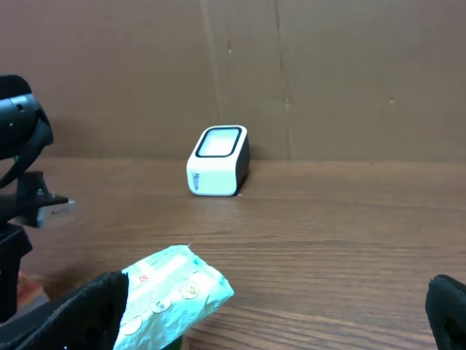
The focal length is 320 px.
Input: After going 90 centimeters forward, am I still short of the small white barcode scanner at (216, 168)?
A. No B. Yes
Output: A
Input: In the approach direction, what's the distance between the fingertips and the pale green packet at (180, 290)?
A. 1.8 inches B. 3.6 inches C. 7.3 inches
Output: B
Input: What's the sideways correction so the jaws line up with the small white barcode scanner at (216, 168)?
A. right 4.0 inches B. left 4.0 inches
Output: B
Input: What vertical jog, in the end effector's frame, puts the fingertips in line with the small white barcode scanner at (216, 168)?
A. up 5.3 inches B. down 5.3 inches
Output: B
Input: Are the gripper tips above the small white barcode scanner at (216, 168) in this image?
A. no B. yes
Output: A
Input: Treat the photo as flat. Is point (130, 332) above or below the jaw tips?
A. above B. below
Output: B
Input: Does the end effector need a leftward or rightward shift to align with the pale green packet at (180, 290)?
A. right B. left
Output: B
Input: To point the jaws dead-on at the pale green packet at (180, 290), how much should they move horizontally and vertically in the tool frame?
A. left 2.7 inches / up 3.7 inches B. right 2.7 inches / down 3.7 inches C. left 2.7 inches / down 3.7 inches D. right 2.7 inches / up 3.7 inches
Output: C
